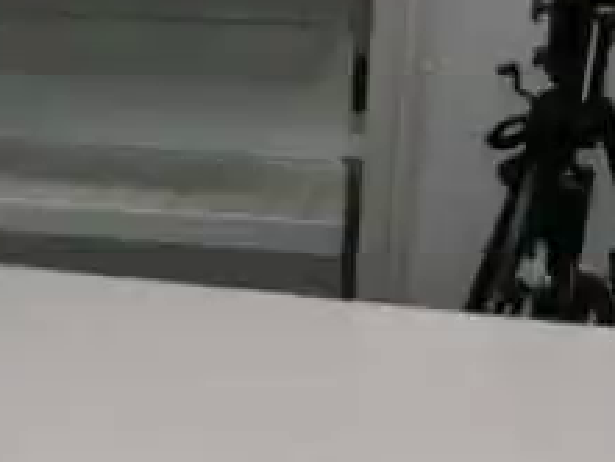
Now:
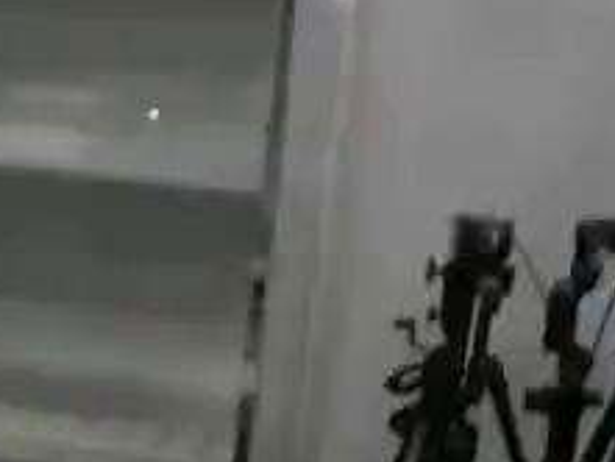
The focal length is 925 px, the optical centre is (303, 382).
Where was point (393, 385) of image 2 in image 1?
[496, 140]
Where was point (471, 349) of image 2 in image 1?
[586, 90]
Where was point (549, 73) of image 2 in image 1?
out of view
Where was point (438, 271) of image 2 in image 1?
[545, 7]
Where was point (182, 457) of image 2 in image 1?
[291, 220]
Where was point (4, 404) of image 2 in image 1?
[103, 184]
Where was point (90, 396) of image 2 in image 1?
[186, 171]
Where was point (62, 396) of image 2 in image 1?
[159, 173]
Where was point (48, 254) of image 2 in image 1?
[128, 26]
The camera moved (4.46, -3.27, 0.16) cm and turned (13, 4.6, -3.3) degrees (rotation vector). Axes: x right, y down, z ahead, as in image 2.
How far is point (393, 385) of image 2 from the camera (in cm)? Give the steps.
Match in image 1: (496, 140)
Lens distortion: small
Corrected for the turn = (496, 140) rotated by (-13, -4.6, 3.3) degrees = (422, 366)
Shift in x = 422 - 393 = 29 px
Pixels from centre = 422 - 303 = 119 px
Depth = (focal length * move right - pixels from centre * move ahead) / shift = (925 * 4.46 - 119 * 0.16) / 29 = (4125.5 - 19.04) / 29 = 4106.46 / 29 = 141.6 cm
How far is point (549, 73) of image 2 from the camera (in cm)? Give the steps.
Match in image 1: out of view, so can't triangulate
Depth by eye ~ 154.6 cm
